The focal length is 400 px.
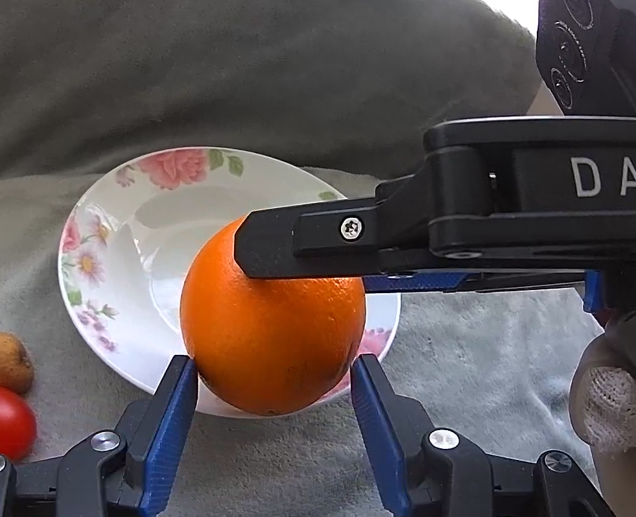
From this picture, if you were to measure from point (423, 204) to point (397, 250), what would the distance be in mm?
13

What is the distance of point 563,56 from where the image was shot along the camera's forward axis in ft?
0.374

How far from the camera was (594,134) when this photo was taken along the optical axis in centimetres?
4.9

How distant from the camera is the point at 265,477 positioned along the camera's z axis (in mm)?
151

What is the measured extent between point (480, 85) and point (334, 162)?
6.58 inches

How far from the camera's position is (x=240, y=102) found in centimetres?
27.8

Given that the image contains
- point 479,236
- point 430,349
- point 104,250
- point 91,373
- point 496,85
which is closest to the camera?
point 479,236

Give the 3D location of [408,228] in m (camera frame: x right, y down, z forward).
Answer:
(0.017, -0.006, 0.073)

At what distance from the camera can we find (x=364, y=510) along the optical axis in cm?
15.3

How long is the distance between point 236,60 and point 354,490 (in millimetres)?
271

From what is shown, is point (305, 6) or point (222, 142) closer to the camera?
point (305, 6)

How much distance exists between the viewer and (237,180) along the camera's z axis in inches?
9.91

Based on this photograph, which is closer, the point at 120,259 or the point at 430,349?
the point at 120,259

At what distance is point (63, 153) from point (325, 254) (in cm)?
25.4

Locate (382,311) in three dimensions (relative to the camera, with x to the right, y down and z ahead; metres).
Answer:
(0.034, 0.027, 0.205)

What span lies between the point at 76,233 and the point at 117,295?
0.038 metres

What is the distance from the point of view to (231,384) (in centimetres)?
10.8

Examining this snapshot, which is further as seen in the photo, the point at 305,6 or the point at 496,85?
the point at 496,85

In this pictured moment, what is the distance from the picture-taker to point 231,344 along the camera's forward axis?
0.106 meters

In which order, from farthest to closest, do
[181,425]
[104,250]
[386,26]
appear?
[386,26], [104,250], [181,425]

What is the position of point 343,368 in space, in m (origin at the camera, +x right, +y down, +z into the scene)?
(0.008, 0.033, 0.118)

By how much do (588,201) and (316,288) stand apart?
76 mm

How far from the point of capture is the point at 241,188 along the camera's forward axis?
252mm
